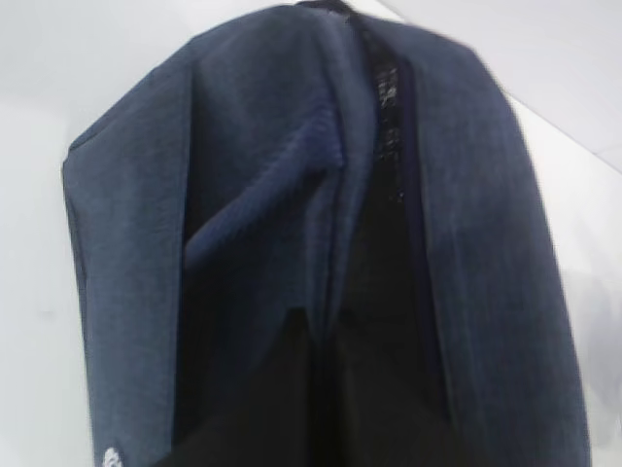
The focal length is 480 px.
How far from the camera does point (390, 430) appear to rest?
0.227ft

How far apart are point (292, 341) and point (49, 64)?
0.579 ft

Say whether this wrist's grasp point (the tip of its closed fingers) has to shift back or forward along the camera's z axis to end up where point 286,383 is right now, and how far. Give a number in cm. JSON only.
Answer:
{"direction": "back", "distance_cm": 3.7}

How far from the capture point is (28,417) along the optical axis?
0.181 meters

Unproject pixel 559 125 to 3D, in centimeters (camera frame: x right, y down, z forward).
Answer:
(22.8, -8.8, 44.6)

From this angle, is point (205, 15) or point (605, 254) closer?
point (205, 15)

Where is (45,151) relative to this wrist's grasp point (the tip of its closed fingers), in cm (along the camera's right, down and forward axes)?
(-11.3, -6.1, 7.9)

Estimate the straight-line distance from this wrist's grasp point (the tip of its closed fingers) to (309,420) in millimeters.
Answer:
47

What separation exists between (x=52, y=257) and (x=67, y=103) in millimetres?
66

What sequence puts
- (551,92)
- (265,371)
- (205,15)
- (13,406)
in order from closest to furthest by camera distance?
(265,371), (13,406), (205,15), (551,92)

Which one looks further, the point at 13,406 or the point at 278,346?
the point at 13,406

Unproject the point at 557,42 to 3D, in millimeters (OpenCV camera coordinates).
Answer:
(182, -132, 359)

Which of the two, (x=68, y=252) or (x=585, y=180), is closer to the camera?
(x=68, y=252)

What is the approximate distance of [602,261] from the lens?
1.443 ft

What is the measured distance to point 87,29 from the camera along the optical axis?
0.215 m

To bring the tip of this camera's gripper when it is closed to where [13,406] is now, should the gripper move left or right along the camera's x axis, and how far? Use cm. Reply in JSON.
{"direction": "left", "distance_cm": 11.4}

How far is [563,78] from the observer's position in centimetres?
39.5

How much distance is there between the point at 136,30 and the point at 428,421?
221mm

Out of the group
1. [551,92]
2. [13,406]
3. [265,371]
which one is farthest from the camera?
[551,92]

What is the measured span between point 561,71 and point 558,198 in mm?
106

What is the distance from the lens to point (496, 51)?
38.0cm

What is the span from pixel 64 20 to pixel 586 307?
0.431m

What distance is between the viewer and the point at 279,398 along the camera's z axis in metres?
0.078

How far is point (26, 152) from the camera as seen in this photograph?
195 millimetres

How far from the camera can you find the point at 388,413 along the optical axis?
0.074m

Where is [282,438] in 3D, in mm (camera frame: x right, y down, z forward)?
(-4, 30, 67)

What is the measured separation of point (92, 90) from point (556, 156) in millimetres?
376
